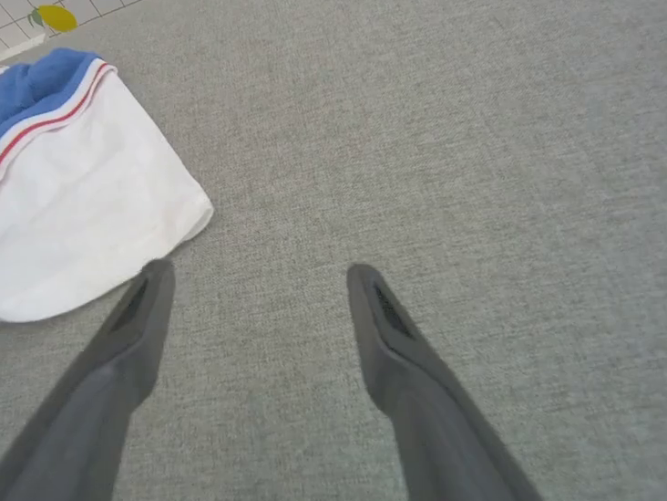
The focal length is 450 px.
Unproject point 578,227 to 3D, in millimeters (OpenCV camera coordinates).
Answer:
(75, -7, 157)

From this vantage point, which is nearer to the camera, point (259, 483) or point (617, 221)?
point (259, 483)

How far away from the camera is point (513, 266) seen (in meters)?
0.154

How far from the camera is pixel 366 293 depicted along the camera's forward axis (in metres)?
0.101

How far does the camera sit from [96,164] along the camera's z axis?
0.644 ft

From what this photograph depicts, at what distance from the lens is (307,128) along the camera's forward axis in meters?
0.190

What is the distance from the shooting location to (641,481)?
0.125 m

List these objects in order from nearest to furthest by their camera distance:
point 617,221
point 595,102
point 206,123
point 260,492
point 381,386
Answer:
point 381,386
point 260,492
point 617,221
point 595,102
point 206,123

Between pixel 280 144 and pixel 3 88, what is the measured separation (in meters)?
0.174

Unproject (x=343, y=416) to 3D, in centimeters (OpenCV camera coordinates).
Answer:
(0.3, 4.9, 13.7)

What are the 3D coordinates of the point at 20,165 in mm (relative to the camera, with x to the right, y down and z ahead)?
(-156, -42, 200)

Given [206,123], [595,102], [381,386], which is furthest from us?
[206,123]

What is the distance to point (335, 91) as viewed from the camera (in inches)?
7.79

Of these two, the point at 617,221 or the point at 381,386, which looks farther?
the point at 617,221

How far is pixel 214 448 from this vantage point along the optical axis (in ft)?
0.446

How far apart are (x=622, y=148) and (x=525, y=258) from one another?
5.3 centimetres

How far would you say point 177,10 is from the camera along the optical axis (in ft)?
0.896

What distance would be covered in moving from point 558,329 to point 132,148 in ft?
0.591

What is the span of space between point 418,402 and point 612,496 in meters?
0.078

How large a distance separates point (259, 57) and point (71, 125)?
10.4cm

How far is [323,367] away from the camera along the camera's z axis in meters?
0.144

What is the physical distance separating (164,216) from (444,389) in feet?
0.436

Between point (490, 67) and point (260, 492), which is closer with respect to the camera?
point (260, 492)
